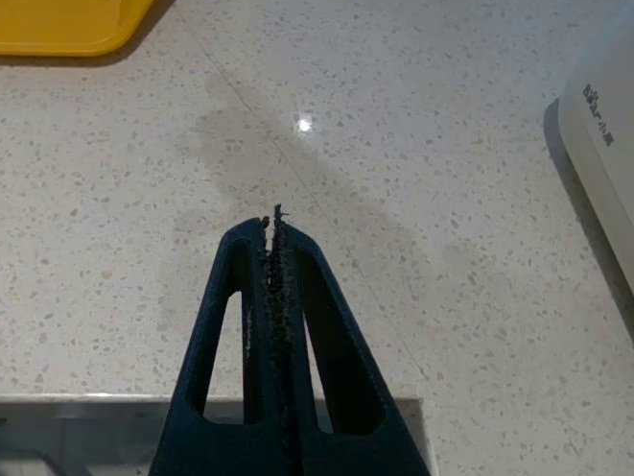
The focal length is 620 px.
**what depth is the spot at (98, 399) at
Round it. Spell it out.**
Twenty-six centimetres.

**the depth at the spot at (90, 25)? Round it. Spell it out.**
Thirty-four centimetres.

**Check whether the distance from the camera to the spot at (447, 248) exceeds 40 centimetres. Reply YES or NO.**
NO.

**What distance separates the spot at (179, 22) from the spot at (85, 367)? Round it. Spell it out.**
Twenty-one centimetres.

**How far into the scene is the spot at (478, 452), counting from the camera? Round it. Spell it out.**
Twenty-eight centimetres.

**Please report the distance between the lens and the spot at (179, 22). Round it. Spell it out.**
Thirty-six centimetres.

**Please report the distance between the lens and the spot at (85, 367). Round it. Spell it out.**
Twenty-six centimetres.

**Depth estimate for the spot at (569, 275), please. Round it. Spell it out.**
Thirty-four centimetres.

